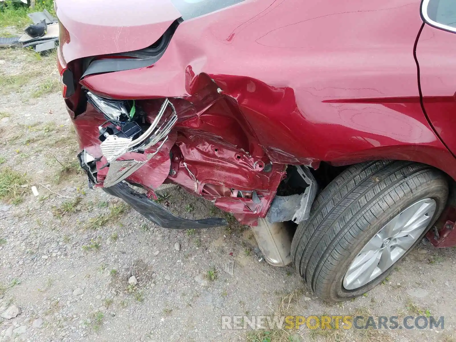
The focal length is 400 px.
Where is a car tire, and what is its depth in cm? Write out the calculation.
Position in the image: (361, 222)
Edge pixels: (301, 275), (429, 166)
Size in the image = sqrt((429 - 301)^2 + (275 - 166)^2) = 168 px
Physical size: about 61.0 cm
Depth = focal length * physical size / size in the image = 400 * 61.0 / 168 = 145.2 cm
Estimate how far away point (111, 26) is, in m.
1.382
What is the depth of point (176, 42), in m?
1.295
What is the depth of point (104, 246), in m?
1.974
